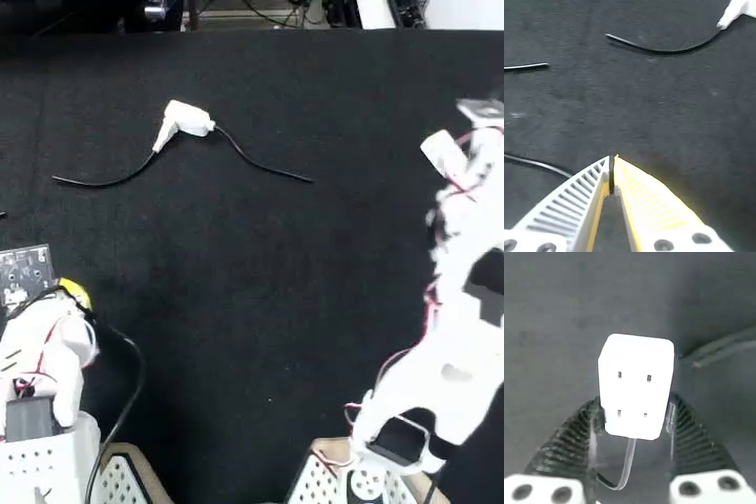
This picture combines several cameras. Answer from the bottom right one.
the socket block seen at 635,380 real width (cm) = 3
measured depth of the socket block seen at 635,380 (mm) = 111
